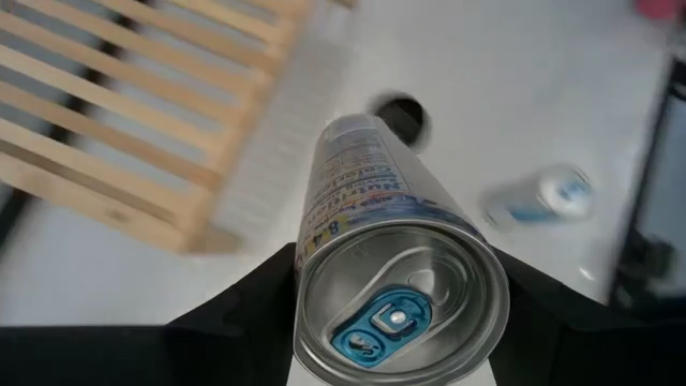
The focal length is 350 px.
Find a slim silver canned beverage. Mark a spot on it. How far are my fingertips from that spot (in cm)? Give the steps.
Where the fingertips would meet: pixel (378, 257), depth ~ 11.0 cm
Slim silver canned beverage: pixel (403, 296), depth ~ 7.6 cm
Ahead = object depth - fingertip depth = 7.6 - 11.0 = -3.4 cm
Right of the fingertips ~ 0.2 cm
Down from the fingertips ~ 0.3 cm
Straight-line distance = sqrt(ahead**2 + right**2 + down**2) = sqrt((-3.4)**2 + 0.2**2 + 0.3**2) = 3.4 cm
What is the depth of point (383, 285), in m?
0.076
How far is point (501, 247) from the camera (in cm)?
44.6
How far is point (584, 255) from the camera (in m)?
0.452
